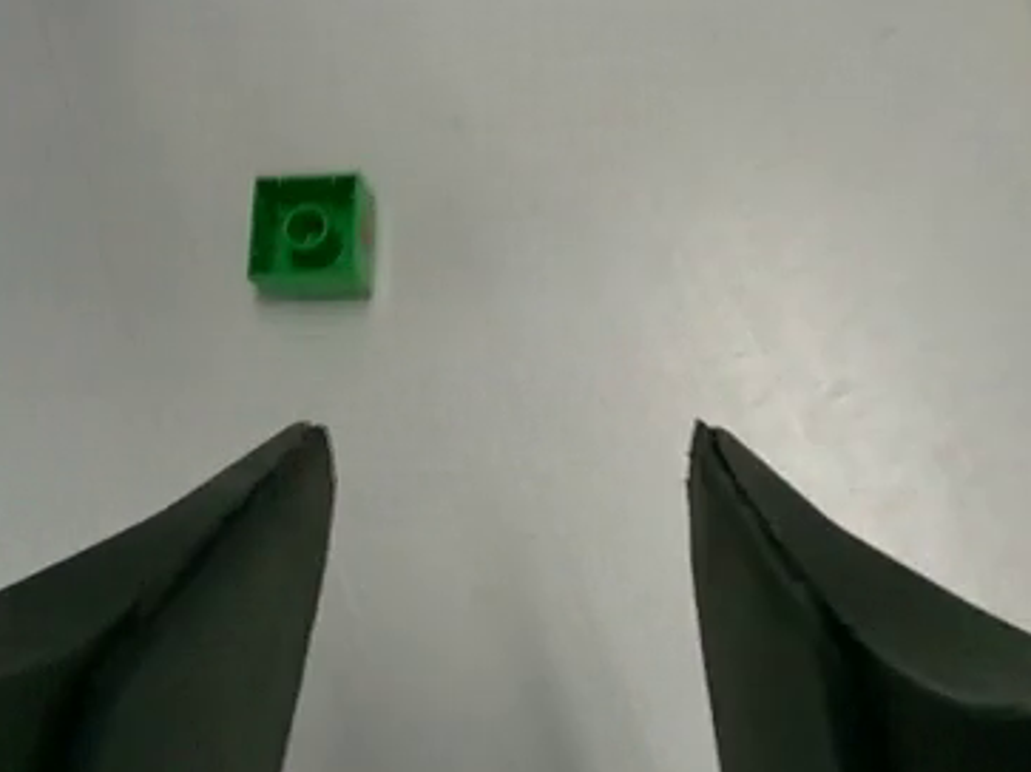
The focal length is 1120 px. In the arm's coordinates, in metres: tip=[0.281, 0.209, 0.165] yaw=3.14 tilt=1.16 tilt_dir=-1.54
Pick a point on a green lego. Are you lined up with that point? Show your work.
Green lego: pixel (311, 219)
Spot straight below the gripper: (580, 545)
Gap right in the picture ≈ -0.078 m
Gap up in the picture ≈ 0.093 m
Picture right, in the arm's axes = (cos(yaw), sin(yaw)) = (cos(3.14), sin(3.14)) = (-1.000, 0.002)
Picture up, in the arm's axes = (-sin(yaw), cos(yaw)) = (-0.002, -1.000)
Move = gap right * picture right + gap up * picture up = -0.078 * (-1.000, 0.002) + 0.093 * (-0.002, -1.000) = (0.078, -0.093) m
Target = tip + move = (0.281, 0.209) + (0.078, -0.093) = (0.359, 0.116) m
Length of the move = sqrt(0.078^2 + (-0.093)^2) = 0.121 m
Lined up (within 0.02 m)? 0.121 >= 0.02, so no
